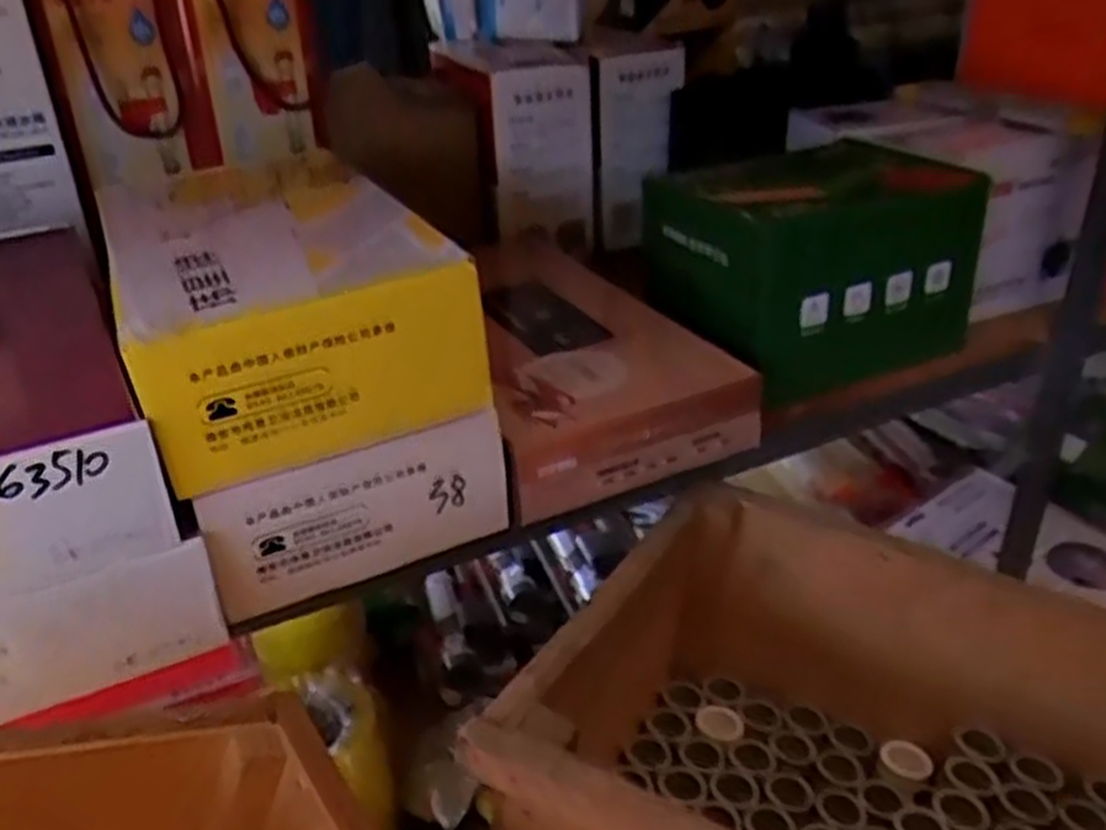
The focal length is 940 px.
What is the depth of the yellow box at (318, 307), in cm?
58.4
